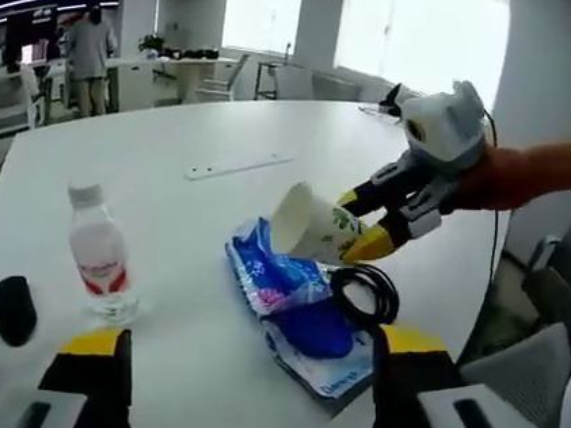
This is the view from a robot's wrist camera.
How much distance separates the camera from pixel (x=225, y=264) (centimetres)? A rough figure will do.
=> About 39 centimetres.
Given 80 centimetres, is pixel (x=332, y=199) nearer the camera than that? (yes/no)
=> Yes.
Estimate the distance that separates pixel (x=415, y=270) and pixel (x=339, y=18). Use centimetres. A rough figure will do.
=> Roughly 309 centimetres.
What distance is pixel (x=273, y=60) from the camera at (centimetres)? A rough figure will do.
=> 349 centimetres or so.
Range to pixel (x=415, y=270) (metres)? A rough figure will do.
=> Depth: 0.46 metres.
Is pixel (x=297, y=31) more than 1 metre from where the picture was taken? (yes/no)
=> Yes.
